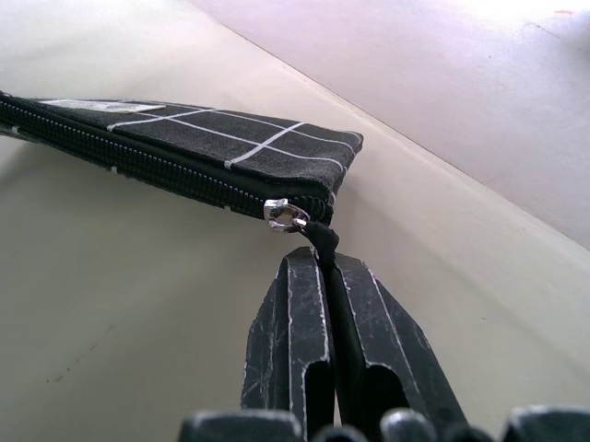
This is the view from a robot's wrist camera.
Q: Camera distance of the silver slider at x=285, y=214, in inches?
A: I'd estimate 3.5 inches.
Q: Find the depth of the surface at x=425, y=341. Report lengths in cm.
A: Around 6.3 centimetres.
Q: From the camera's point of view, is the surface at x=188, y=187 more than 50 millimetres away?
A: yep
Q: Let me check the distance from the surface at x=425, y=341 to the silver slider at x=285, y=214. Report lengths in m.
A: It comes to 0.043 metres.
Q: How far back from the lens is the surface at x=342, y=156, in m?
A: About 0.131 metres.
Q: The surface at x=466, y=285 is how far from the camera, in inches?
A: Its depth is about 6.3 inches.
